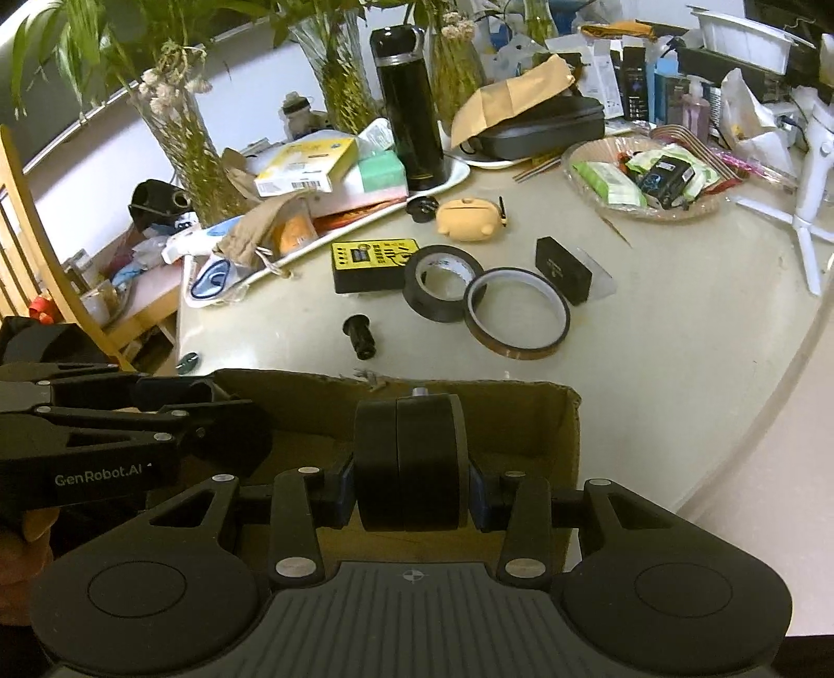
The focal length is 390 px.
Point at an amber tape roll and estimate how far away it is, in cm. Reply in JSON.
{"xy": [516, 319], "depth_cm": 31.8}
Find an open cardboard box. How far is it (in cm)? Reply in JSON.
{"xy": [522, 418], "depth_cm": 19.9}
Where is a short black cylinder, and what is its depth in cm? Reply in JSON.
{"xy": [360, 335], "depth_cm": 32.0}
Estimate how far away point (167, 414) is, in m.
0.132
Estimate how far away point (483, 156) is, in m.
0.526
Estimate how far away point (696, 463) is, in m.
0.203
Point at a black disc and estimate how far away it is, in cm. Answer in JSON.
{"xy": [412, 461], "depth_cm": 10.6}
